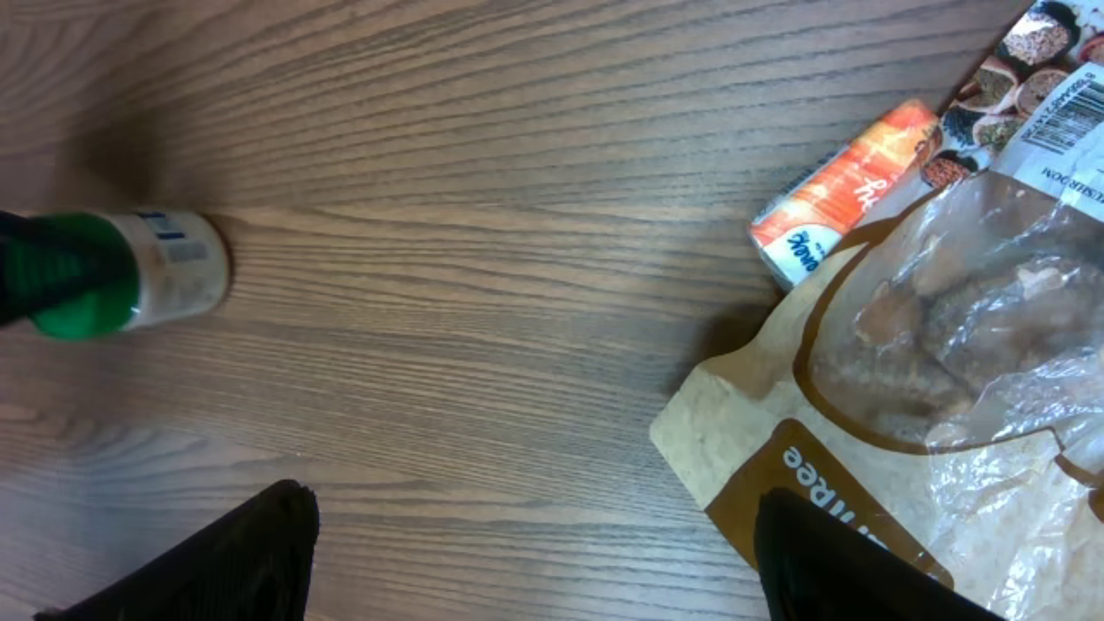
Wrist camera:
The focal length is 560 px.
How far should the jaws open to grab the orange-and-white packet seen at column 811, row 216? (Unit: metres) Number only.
0.024
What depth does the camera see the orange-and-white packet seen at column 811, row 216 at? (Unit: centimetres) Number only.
22.1
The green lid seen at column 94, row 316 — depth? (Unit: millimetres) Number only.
275
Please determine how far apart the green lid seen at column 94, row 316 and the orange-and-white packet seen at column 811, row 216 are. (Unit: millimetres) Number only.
337
